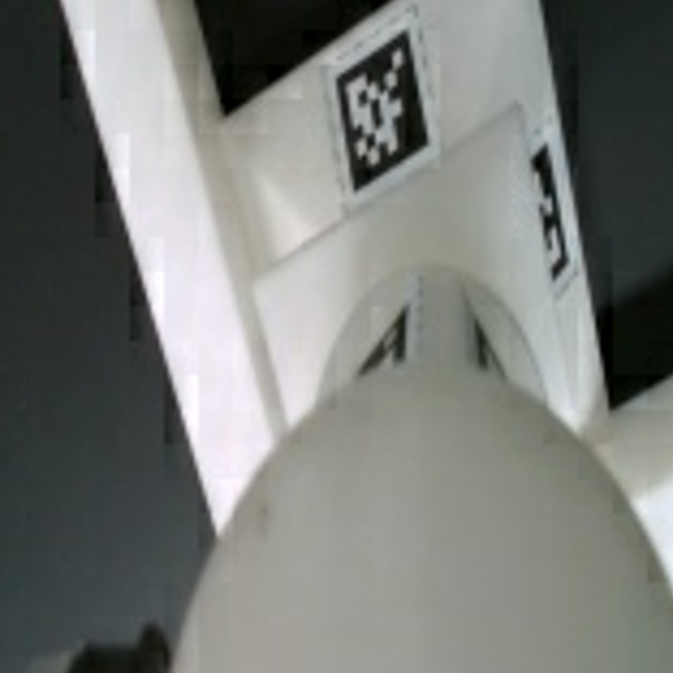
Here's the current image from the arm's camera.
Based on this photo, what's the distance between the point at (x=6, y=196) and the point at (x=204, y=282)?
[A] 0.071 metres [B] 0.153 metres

[A] 0.071 metres

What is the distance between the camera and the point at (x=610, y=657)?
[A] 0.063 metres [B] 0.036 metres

[A] 0.063 metres

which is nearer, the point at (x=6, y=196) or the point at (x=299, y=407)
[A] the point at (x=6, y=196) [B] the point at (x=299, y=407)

[B] the point at (x=299, y=407)

